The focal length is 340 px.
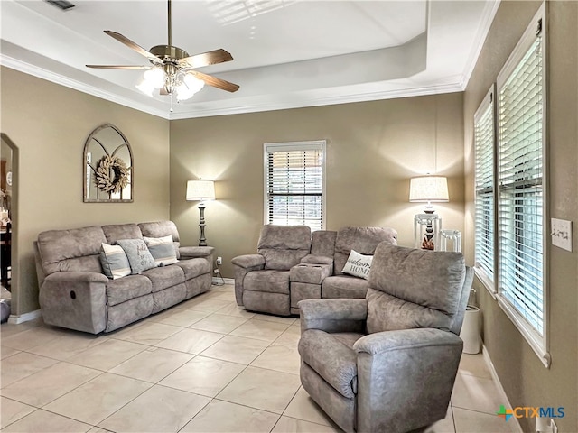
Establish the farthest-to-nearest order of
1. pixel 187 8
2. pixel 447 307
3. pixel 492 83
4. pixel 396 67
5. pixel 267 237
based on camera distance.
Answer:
pixel 267 237
pixel 396 67
pixel 187 8
pixel 492 83
pixel 447 307

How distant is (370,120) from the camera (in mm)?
4664

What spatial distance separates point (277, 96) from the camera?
4.78m

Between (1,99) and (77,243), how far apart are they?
1661 millimetres

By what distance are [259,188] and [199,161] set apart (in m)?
1.20

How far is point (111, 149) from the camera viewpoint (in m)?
4.77

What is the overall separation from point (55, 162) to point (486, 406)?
488 cm

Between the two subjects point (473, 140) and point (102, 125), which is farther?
point (102, 125)

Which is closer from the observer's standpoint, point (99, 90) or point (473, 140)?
point (473, 140)

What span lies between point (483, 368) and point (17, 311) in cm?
471

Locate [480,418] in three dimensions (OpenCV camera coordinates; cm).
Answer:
(121, 128, 215)

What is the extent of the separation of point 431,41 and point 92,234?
4210 mm

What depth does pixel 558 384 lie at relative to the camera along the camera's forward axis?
1394 millimetres

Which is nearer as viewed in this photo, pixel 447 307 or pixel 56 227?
pixel 447 307

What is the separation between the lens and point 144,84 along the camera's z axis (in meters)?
2.72

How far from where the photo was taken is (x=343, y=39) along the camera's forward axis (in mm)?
3850

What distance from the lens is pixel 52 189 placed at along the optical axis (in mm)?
4039

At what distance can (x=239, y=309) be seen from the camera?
14.1ft

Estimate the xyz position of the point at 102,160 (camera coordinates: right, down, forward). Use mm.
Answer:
(-2542, -769, 4633)

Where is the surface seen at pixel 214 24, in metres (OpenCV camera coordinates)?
(-0.76, -1.97, 3.49)

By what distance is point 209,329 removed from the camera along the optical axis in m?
3.64

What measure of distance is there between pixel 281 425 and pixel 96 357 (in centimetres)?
187

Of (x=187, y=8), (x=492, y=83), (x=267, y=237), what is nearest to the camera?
(x=492, y=83)
